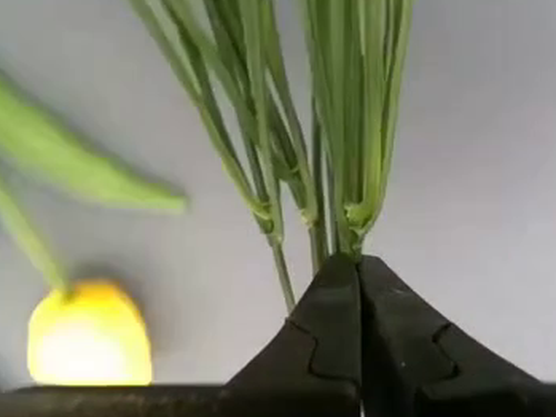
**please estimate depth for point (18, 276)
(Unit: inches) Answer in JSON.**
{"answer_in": 8.0}

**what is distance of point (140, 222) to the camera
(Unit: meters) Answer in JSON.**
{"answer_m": 0.184}

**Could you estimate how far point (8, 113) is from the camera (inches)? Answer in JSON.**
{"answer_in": 6.5}

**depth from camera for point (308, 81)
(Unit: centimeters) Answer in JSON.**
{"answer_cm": 15.0}

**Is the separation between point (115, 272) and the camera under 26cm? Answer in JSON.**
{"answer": true}

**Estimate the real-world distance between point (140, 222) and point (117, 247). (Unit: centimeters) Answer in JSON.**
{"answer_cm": 1.5}

